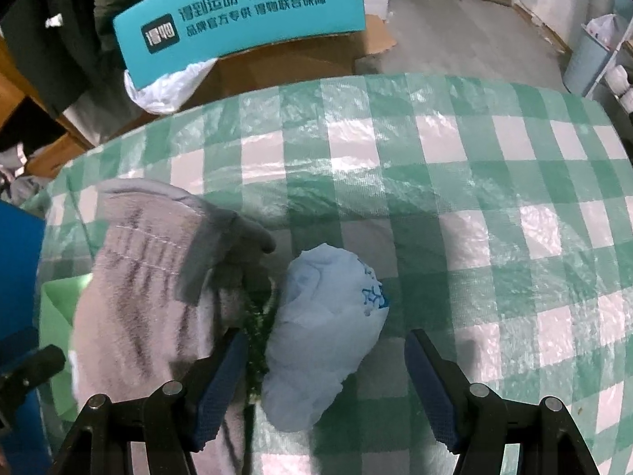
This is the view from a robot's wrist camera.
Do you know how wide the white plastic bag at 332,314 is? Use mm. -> 44 mm or so.
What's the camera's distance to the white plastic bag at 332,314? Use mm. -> Somewhere near 120 mm.
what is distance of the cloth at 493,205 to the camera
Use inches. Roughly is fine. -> The depth is 6 in.
